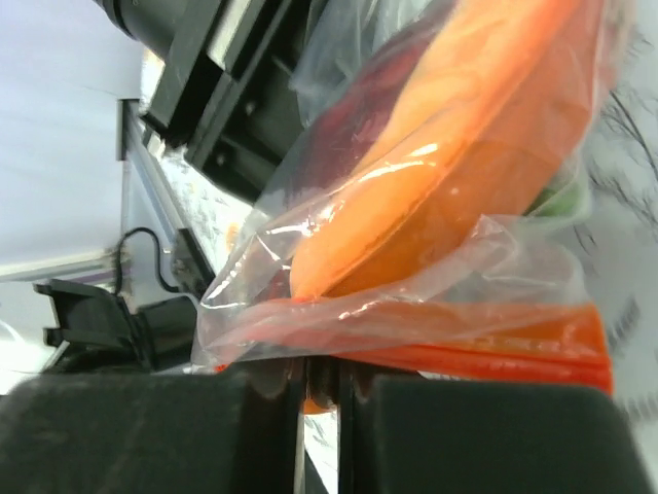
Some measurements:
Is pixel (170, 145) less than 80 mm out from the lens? No.
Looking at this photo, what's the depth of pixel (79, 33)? 425 mm.
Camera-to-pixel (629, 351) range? 118 mm.
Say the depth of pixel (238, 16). 132 mm.
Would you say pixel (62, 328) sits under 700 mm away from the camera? Yes.
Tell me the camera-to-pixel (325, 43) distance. 140 mm.
